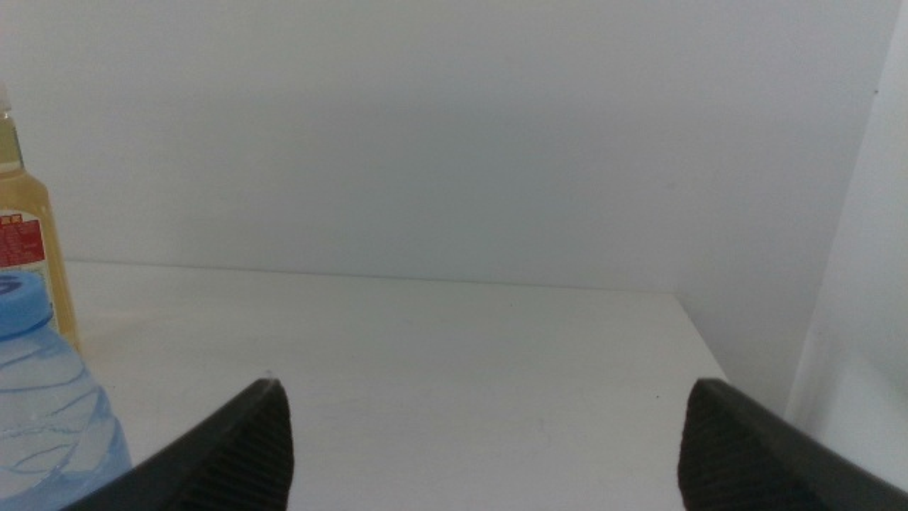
Q1. Is the target, the bottle at 64,453, left or right of where the fingers are?
1) left
2) right
A1. 1)

Q2. How far does the TCP still need to travel forward to reach the level of the bottle at 64,453?
1) 9.3 centimetres
2) 19.0 centimetres
A2. 1)

